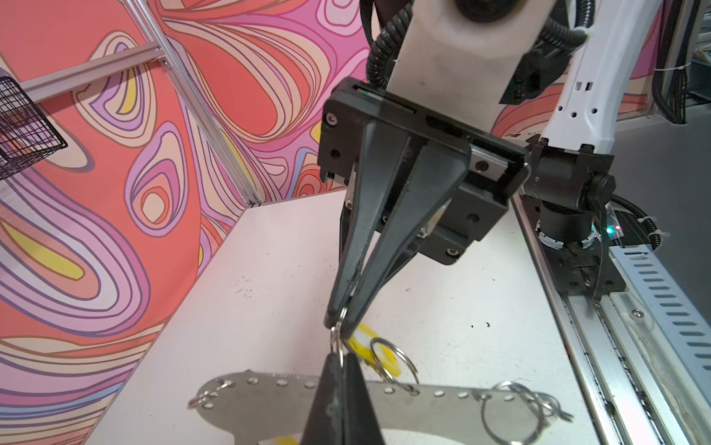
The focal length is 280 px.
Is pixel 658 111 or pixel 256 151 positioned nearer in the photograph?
pixel 658 111

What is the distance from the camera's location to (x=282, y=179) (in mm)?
885

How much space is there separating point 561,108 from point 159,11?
0.850m

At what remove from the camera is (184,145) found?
734 millimetres

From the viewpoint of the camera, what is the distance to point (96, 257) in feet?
1.733

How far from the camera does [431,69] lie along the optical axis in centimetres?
12.0

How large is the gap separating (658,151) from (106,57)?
1066 millimetres

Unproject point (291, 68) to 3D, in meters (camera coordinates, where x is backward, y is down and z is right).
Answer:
(-0.664, -0.350, -0.158)

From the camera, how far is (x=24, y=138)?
436 mm

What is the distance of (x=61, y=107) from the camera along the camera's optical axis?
49.8 cm

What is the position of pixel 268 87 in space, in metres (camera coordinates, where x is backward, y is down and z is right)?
(-0.704, -0.327, -0.226)

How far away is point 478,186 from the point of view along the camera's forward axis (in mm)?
149

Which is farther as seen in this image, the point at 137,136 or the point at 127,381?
the point at 137,136

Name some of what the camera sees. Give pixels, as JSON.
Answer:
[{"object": "small wire ring", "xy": [335, 335]}]

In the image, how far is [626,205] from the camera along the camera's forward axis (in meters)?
0.437

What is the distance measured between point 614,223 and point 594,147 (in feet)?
0.549

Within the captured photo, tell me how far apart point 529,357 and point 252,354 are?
405 millimetres

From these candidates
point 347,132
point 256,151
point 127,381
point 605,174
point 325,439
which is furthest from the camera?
point 256,151
